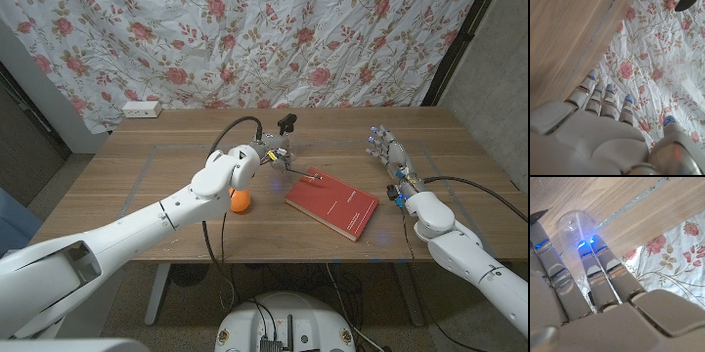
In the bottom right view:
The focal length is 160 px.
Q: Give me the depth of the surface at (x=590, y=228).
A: 31.2 cm
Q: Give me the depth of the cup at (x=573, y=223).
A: 26.5 cm
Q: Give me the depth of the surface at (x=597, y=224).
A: 31.8 cm
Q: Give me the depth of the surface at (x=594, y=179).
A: 22.0 cm
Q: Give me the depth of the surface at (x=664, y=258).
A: 53.4 cm
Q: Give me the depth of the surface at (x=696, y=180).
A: 35.5 cm
